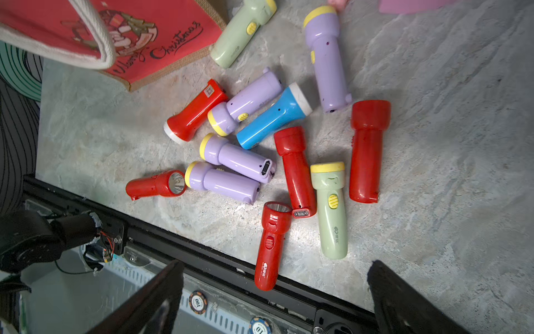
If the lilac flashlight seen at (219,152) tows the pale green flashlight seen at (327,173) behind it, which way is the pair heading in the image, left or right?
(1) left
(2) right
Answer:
1
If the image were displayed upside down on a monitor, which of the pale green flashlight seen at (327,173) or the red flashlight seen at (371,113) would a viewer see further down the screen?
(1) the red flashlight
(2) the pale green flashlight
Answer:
1
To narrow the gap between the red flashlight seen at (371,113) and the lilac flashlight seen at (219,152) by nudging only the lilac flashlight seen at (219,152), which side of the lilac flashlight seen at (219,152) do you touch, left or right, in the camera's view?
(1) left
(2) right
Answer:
1
